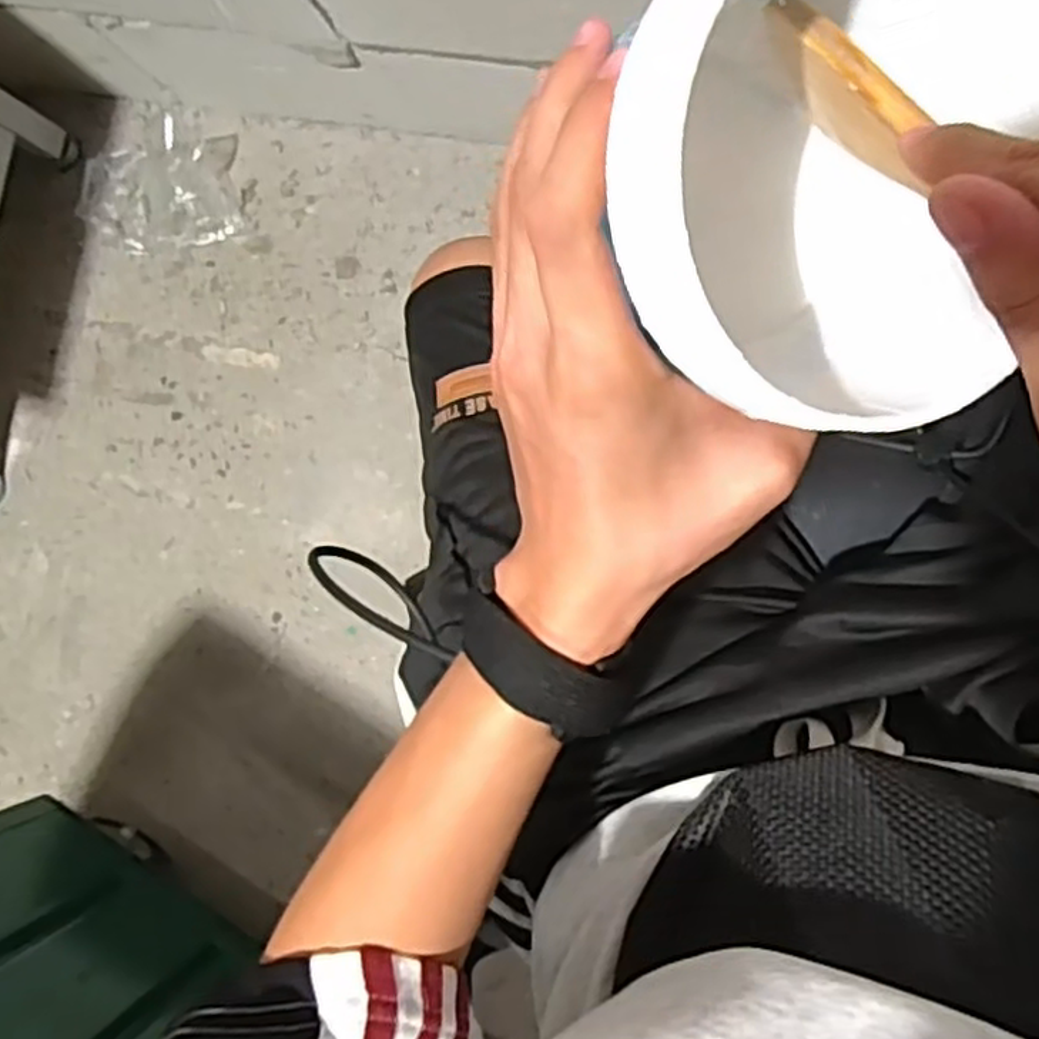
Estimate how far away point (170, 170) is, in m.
1.075
